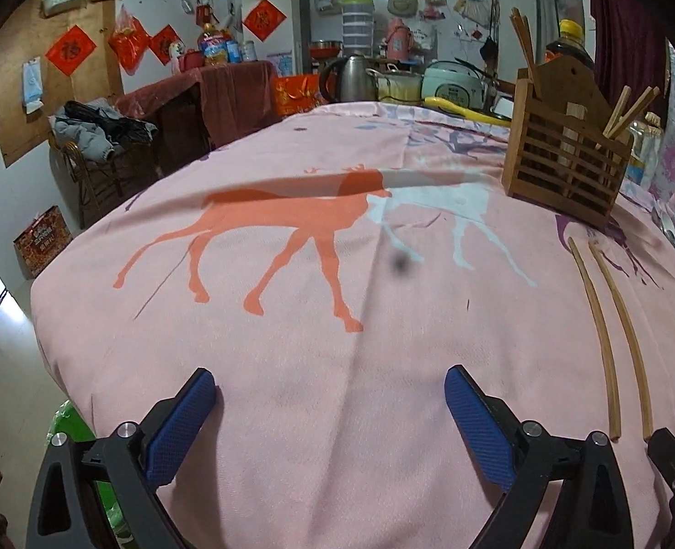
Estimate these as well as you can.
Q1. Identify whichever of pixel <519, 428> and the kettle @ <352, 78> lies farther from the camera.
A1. kettle @ <352, 78>

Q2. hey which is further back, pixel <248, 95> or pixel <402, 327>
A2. pixel <248, 95>

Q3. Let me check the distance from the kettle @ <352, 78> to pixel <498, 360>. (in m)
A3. 1.038

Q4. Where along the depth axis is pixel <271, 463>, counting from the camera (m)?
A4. 0.083

